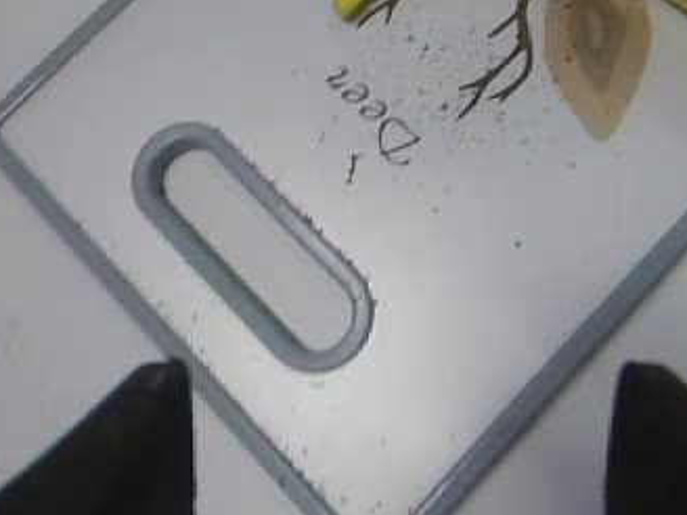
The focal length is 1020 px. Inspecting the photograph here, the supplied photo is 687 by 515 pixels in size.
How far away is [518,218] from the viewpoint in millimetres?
354

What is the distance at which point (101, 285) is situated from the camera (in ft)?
1.258

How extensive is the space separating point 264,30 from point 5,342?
0.149m

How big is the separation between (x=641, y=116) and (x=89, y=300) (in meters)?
0.210

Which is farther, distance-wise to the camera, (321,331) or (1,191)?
(1,191)

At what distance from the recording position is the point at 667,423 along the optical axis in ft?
0.365

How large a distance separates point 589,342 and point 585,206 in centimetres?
4.6

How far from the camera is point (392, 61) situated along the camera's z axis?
1.222ft

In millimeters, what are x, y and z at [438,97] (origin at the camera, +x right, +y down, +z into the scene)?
(34, -58, 367)

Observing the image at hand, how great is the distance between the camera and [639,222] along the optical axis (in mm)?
346

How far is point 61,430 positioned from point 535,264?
0.266m

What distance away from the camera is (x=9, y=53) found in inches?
16.05

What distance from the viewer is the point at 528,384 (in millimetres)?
343

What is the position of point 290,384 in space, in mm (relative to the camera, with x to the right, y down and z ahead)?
(-18, 43, 359)

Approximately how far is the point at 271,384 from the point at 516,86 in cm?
13.6

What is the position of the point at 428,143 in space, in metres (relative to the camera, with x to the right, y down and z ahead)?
(0.030, -0.041, 0.364)

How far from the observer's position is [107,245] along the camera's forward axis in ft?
1.251

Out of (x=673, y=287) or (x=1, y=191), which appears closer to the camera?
(x=673, y=287)

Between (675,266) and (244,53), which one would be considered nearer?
(675,266)

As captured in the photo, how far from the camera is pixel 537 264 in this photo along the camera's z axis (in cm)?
35.0

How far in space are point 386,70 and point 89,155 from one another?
0.117 meters
